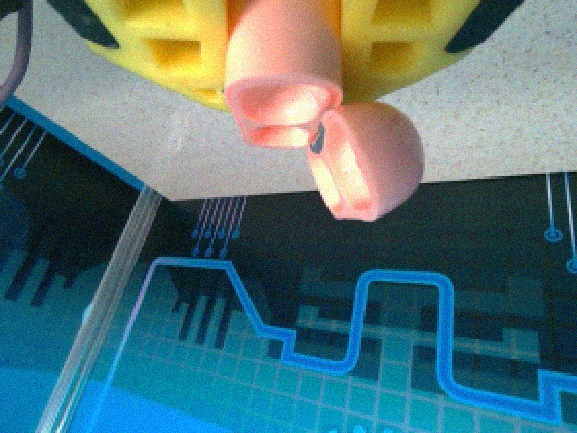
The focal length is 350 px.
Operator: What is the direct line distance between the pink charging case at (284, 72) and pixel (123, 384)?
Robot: 751 mm
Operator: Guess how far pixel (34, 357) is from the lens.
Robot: 644 mm
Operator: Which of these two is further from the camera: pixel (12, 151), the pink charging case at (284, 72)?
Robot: pixel (12, 151)
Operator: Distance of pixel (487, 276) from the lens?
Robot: 443 mm
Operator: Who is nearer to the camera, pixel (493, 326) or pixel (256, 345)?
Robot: pixel (493, 326)
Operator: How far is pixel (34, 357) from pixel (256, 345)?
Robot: 432 mm
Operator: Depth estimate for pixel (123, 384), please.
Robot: 650 mm
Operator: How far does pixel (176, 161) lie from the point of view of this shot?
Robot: 651 mm
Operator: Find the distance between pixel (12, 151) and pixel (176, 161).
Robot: 288 mm
